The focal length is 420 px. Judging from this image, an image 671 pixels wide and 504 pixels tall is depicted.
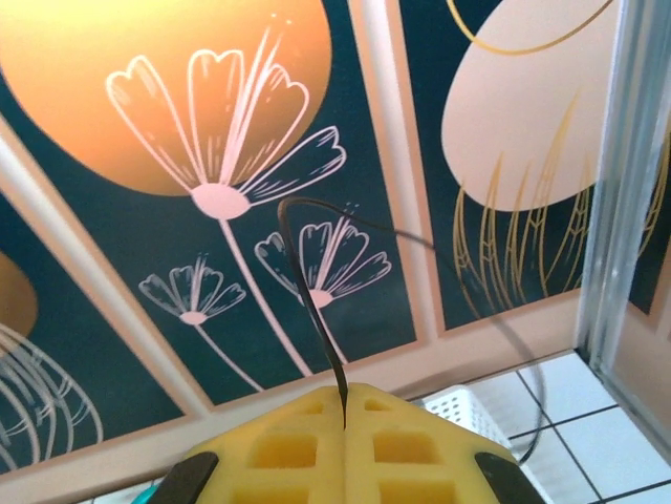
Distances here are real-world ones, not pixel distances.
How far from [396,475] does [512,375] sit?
0.655 metres

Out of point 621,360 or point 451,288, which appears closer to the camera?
point 451,288

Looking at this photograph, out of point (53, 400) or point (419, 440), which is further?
point (53, 400)

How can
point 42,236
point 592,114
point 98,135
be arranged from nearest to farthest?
point 98,135 < point 42,236 < point 592,114

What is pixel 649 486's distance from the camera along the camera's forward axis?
0.484 metres

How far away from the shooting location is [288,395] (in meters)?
0.609

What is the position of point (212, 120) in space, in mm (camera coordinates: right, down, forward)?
(-113, -125, 378)

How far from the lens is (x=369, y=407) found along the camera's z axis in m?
0.080

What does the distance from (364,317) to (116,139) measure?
35.0 cm

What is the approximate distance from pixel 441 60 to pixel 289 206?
205 mm

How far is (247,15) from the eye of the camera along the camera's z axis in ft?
1.106

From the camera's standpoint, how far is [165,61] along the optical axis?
34.5 centimetres

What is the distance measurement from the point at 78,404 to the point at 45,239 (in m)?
0.255

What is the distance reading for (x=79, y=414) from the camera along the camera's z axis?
55.4 centimetres

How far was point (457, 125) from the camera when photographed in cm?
42.4

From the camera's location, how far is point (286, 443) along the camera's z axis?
0.234 ft

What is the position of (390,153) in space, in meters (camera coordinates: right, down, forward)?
(0.057, -0.106, 0.429)

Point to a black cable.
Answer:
(303, 284)
